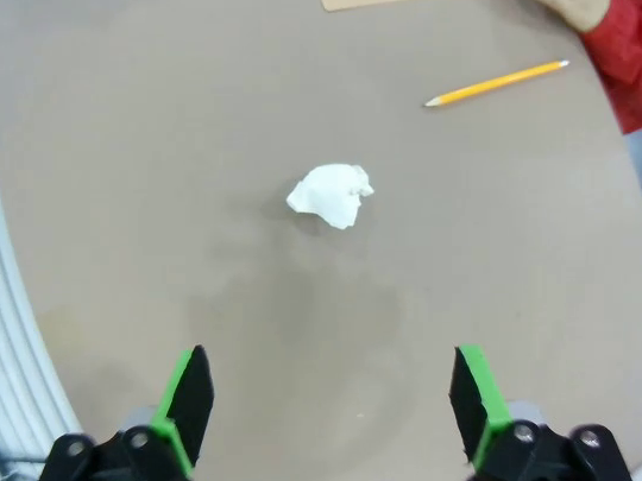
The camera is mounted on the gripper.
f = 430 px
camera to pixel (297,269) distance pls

332 mm

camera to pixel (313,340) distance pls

331 mm

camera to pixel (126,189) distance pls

321 mm

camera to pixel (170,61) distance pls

329 mm

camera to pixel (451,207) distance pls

348 mm

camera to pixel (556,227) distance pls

359 mm

